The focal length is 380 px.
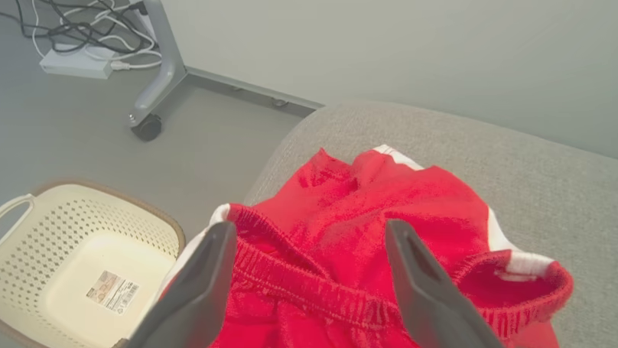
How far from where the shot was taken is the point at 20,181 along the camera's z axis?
0.847m

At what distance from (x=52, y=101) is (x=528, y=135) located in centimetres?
109.9

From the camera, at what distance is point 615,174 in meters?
0.326

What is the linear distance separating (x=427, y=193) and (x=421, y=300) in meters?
0.156

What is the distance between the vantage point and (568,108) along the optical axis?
22.77 inches

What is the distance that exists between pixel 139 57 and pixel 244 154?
485 millimetres

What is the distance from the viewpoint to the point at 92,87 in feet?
3.355

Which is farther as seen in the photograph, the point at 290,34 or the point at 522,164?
the point at 290,34

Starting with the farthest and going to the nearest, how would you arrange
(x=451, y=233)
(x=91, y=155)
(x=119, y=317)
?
(x=91, y=155) → (x=119, y=317) → (x=451, y=233)

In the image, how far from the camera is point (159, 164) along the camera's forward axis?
2.778 ft

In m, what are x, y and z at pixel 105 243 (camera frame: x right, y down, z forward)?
(-0.390, 0.134, 0.718)

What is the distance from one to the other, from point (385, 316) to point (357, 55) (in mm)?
588

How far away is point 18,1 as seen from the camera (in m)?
1.289

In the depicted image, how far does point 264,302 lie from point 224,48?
28.50 inches

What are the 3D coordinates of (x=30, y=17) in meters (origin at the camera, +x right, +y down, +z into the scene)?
(-0.897, -0.505, 1.239)

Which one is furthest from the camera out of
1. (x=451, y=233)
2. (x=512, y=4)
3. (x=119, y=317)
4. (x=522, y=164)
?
(x=119, y=317)

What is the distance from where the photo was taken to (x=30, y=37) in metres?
1.176

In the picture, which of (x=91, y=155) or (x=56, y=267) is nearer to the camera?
(x=56, y=267)

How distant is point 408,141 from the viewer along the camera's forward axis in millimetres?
356

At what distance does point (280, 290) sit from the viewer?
0.535 ft

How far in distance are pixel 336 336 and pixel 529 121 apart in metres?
0.610

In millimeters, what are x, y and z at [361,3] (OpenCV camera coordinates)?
(81, -262, 598)

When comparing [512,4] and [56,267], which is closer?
[512,4]
